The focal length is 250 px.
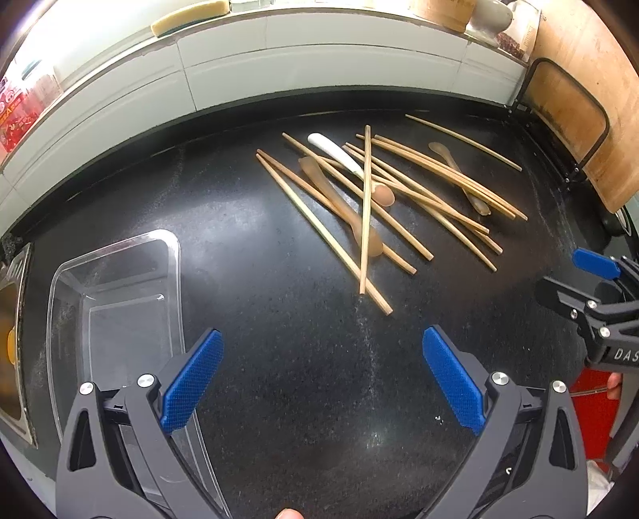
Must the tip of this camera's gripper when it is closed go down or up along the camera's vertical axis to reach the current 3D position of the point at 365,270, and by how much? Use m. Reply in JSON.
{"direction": "up", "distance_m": 0.024}

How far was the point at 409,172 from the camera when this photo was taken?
0.919ft

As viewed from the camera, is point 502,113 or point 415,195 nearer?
point 415,195

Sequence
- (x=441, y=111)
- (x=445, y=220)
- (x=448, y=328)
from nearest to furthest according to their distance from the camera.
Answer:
(x=448, y=328) < (x=445, y=220) < (x=441, y=111)

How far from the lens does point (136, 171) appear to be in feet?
0.907

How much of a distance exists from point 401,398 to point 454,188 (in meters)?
0.254

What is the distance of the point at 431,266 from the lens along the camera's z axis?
0.226 m

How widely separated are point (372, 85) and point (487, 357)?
40.5 cm

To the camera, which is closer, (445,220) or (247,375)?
(247,375)

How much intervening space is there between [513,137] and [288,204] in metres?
0.530

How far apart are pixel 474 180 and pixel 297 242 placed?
0.870ft

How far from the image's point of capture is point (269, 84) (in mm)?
276

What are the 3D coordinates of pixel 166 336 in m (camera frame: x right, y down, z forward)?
(-0.141, 0.072, 0.186)

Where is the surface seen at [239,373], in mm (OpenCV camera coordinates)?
(-66, 94, 179)

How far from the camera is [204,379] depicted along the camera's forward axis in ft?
0.285

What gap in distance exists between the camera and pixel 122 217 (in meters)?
0.241

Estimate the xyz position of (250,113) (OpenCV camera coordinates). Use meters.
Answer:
(-0.100, -0.208, 0.298)

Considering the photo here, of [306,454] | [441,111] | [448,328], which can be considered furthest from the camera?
[441,111]

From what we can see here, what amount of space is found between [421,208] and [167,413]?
0.279 metres

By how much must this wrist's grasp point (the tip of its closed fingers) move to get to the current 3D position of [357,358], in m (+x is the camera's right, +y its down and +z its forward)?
(0.031, 0.047, 0.058)

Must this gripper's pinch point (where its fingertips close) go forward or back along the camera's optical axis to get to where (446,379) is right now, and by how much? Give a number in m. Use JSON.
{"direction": "back", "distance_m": 0.049}

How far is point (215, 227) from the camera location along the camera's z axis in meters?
0.236

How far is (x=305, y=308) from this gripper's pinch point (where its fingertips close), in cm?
7.6

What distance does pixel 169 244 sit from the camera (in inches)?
6.94

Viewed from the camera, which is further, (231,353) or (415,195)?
(415,195)

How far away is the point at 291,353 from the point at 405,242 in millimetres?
152

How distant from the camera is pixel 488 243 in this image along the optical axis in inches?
9.33
